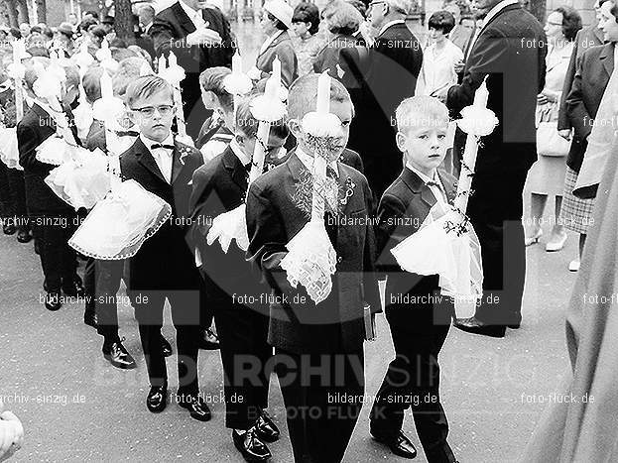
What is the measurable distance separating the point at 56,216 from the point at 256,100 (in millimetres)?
3054

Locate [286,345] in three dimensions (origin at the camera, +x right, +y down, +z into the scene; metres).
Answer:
(-0.09, 0.45, 2.72)

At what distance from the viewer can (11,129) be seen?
625 centimetres

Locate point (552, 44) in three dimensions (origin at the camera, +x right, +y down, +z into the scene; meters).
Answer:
(2.43, -1.87, 6.94)

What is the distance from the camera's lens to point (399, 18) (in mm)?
5918

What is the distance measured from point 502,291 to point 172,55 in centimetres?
268

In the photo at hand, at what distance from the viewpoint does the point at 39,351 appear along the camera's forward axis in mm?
4570

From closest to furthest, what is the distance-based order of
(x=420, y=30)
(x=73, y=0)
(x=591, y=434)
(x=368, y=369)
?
1. (x=591, y=434)
2. (x=368, y=369)
3. (x=420, y=30)
4. (x=73, y=0)

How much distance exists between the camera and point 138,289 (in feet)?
12.0

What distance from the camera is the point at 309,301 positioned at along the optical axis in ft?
8.73

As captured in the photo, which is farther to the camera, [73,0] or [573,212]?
[73,0]

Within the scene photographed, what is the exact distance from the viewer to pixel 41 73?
473 centimetres

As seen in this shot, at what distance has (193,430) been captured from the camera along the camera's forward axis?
358cm

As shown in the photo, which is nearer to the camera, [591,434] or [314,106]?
[591,434]

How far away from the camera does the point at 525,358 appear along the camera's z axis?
434 cm

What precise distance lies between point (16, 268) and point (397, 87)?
3.77m

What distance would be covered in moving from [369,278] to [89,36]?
9.42 m

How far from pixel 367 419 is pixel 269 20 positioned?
366 centimetres

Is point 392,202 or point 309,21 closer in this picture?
point 392,202

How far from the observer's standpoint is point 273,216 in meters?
2.64

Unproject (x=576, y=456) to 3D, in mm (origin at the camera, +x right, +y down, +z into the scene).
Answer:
(664, 558, 1722)

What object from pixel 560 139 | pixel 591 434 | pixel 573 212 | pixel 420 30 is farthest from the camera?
pixel 420 30

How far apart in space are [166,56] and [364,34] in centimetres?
188
